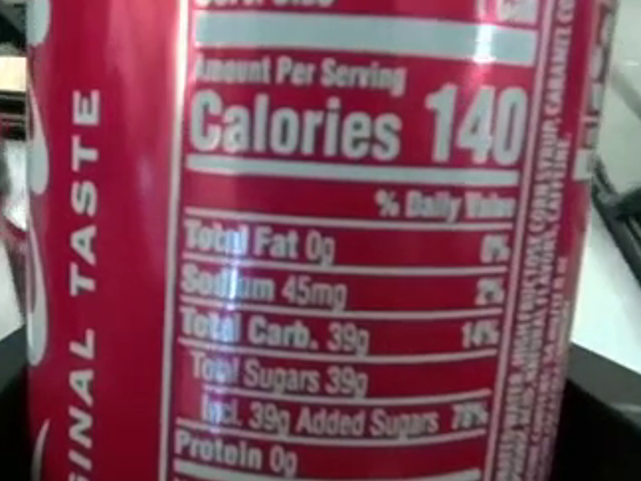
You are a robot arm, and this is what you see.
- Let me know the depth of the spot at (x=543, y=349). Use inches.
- 2.8in.
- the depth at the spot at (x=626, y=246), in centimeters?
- 68.9cm.
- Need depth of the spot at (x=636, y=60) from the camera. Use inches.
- 129.5in.
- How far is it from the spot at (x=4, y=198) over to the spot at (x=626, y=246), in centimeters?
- 60.1cm.
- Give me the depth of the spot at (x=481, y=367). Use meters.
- 0.067m.
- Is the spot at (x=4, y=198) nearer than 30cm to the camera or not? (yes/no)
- No.
